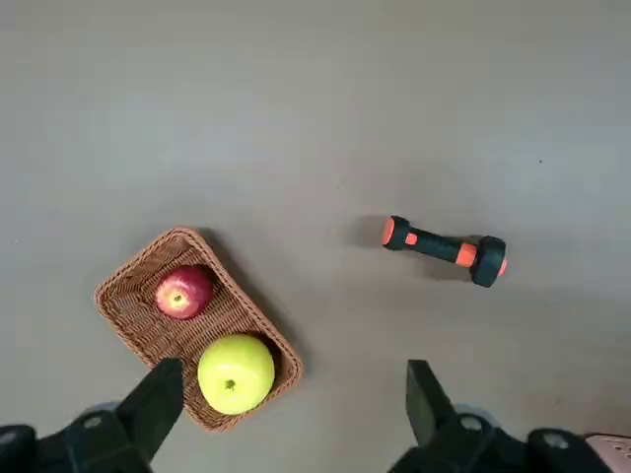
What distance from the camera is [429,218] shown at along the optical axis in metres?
0.59

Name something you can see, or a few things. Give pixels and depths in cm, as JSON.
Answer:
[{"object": "scanner", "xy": [446, 249], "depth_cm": 53.0}]

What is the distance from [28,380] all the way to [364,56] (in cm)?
75.9

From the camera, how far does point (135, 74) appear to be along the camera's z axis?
57.0 cm

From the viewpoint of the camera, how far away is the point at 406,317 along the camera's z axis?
2.015ft

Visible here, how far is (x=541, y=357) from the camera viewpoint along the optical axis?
618mm

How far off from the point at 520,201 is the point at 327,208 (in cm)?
29.6

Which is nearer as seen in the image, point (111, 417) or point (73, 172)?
point (111, 417)

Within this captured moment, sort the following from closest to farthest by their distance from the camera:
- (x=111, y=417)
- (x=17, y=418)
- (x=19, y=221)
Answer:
(x=111, y=417)
(x=19, y=221)
(x=17, y=418)

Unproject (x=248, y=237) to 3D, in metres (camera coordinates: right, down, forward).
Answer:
(-0.107, -0.006, 0.601)

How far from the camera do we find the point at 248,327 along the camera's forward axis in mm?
609

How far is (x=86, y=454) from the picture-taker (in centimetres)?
8.0

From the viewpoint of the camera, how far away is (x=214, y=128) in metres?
0.58

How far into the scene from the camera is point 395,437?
64.3 cm

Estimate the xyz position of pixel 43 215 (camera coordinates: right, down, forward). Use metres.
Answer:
(-0.434, -0.042, 0.602)

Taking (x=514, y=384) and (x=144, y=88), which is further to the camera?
(x=514, y=384)

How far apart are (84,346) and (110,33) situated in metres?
0.50

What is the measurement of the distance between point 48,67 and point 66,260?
29.6cm
